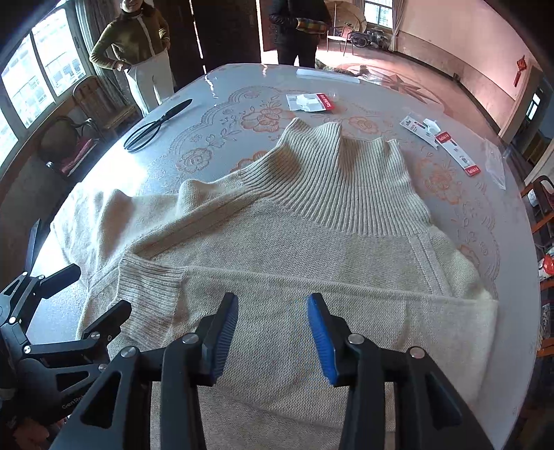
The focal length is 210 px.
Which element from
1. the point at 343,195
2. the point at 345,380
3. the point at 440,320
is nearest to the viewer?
the point at 345,380

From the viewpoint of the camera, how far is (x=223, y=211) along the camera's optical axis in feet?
0.72

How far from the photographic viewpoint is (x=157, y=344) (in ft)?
0.51

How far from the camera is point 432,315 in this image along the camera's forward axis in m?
0.16

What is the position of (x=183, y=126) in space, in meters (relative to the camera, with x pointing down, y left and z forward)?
(-0.220, 0.166, 0.334)

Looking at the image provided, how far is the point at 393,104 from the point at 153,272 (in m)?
0.55

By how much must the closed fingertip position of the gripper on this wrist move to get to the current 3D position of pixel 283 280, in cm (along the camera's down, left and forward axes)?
(-0.5, -0.8, 5.2)

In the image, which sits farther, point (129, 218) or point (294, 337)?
point (129, 218)

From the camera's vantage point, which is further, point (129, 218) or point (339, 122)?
point (339, 122)

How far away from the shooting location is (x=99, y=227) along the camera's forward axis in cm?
21.5

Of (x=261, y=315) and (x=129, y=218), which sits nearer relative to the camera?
(x=261, y=315)

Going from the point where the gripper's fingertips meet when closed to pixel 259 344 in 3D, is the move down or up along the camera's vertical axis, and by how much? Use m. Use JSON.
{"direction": "down", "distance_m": 0.045}

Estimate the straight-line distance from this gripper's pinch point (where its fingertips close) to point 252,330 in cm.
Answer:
5.4

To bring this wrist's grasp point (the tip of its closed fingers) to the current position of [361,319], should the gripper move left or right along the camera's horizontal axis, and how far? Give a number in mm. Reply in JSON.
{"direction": "right", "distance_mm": 75}

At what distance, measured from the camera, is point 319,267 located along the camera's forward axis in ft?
0.63

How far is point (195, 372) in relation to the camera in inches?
2.48

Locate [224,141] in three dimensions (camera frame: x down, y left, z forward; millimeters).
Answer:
(-156, 73, 296)

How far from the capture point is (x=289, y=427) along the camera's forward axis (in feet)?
0.42

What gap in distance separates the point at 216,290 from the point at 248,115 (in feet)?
1.01

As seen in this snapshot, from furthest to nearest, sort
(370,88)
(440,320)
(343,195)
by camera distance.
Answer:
(370,88) > (343,195) > (440,320)

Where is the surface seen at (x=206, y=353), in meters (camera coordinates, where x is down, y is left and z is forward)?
(0.042, 0.025, 0.071)

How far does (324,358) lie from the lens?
7.8cm

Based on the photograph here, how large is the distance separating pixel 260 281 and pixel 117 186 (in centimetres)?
29.2

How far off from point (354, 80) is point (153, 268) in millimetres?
597

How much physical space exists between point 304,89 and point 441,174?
1.083 feet

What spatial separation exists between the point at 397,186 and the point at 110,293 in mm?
369

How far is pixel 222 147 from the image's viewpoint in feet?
0.95
